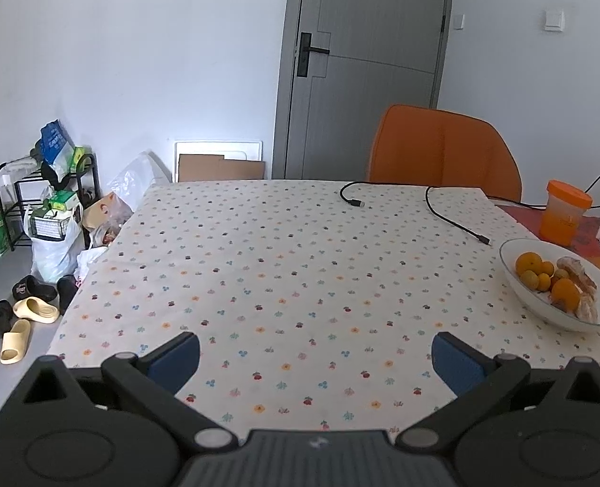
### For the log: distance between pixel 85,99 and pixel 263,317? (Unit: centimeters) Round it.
180 cm.

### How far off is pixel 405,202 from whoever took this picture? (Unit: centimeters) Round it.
62 cm.

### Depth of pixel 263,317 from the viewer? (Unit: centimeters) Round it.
33 cm.

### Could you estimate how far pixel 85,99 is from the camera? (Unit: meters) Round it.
1.49 m.

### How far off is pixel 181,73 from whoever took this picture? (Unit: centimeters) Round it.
153 cm.

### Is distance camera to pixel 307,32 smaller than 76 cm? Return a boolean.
False

